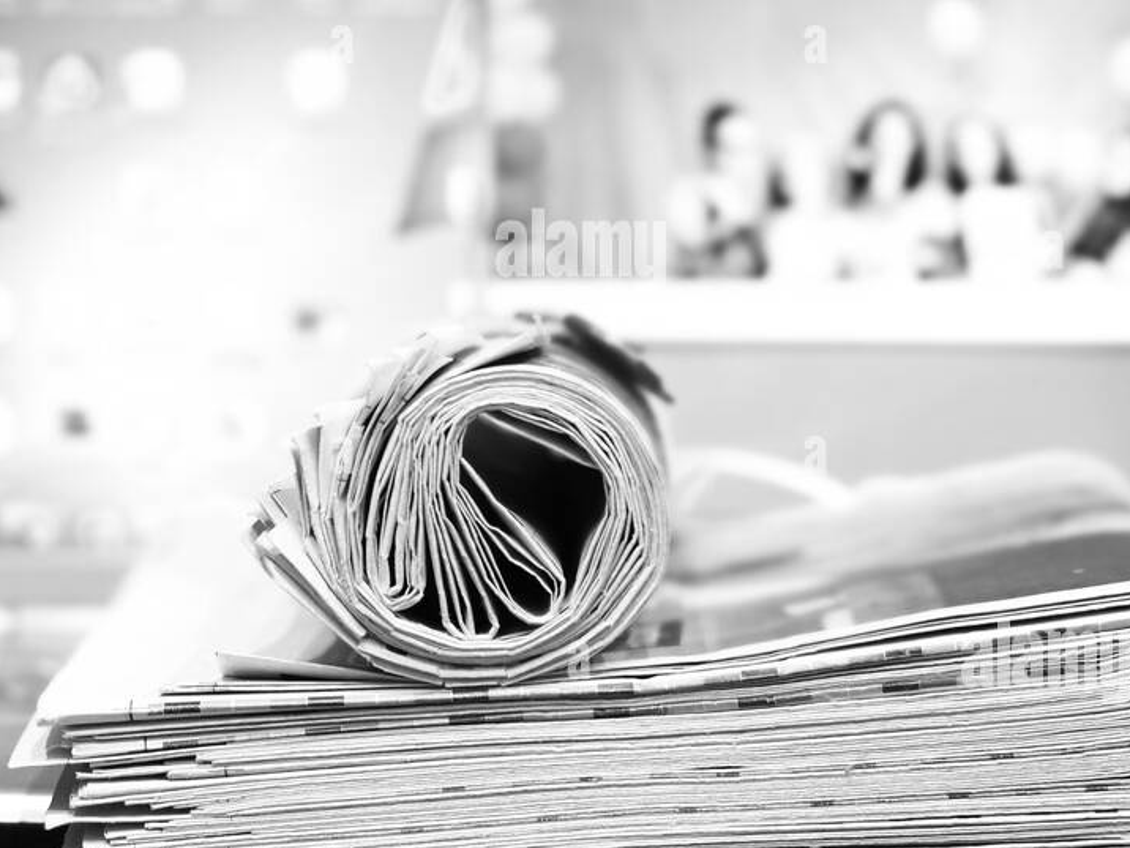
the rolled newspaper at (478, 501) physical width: 7.3 centimeters
